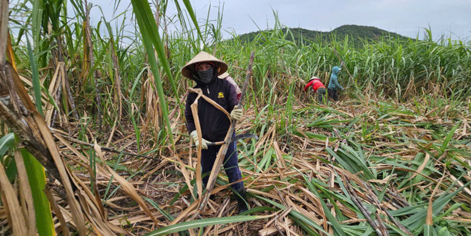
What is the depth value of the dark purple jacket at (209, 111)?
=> 2.65 m
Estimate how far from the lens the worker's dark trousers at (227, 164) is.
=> 2.64 m
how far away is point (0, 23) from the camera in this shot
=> 1.01 m
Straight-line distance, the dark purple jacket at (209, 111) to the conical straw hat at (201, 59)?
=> 0.55 m
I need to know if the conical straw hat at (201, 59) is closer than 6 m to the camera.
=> yes
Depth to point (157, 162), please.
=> 3.11 m
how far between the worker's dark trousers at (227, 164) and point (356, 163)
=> 1.57 m
